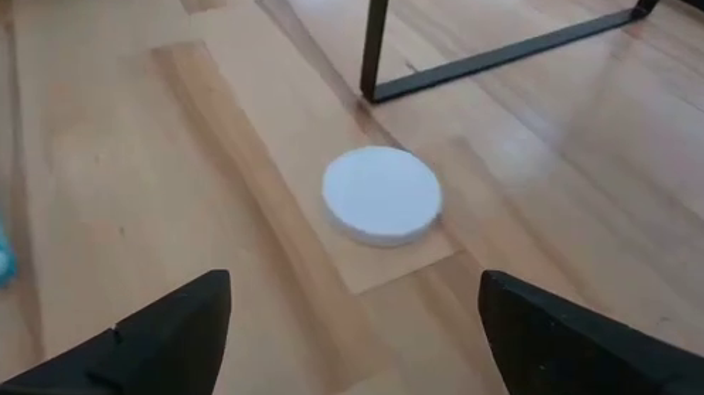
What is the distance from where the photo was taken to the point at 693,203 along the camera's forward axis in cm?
19.2

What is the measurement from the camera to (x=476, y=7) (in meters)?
0.291

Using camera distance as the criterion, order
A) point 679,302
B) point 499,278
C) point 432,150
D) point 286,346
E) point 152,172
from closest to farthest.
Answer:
1. point 499,278
2. point 286,346
3. point 679,302
4. point 152,172
5. point 432,150

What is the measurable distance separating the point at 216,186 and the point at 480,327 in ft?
0.358

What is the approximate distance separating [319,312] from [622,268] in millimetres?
108

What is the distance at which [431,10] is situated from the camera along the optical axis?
286 mm

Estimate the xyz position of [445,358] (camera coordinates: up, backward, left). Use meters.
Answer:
(-0.049, -0.139, -0.028)

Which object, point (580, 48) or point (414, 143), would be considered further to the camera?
point (580, 48)

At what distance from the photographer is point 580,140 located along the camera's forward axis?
213mm

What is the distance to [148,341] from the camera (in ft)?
0.219

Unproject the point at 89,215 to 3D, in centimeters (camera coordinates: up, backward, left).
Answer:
(-0.7, -16.3, 9.7)

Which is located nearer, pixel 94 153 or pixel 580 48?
pixel 94 153

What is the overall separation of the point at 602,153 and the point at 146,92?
0.688 ft

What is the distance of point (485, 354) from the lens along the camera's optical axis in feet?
0.463

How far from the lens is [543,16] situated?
0.290 metres

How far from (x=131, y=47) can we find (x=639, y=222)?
251mm

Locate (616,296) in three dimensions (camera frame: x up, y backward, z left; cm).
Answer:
(-3.3, -15.9, -8.8)

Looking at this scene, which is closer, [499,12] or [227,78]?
[227,78]

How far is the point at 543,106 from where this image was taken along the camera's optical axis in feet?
0.746

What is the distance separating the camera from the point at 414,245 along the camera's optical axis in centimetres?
16.6

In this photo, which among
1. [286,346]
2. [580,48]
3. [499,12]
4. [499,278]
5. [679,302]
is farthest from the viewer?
[499,12]

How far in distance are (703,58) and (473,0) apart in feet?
0.425

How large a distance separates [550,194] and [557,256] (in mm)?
31
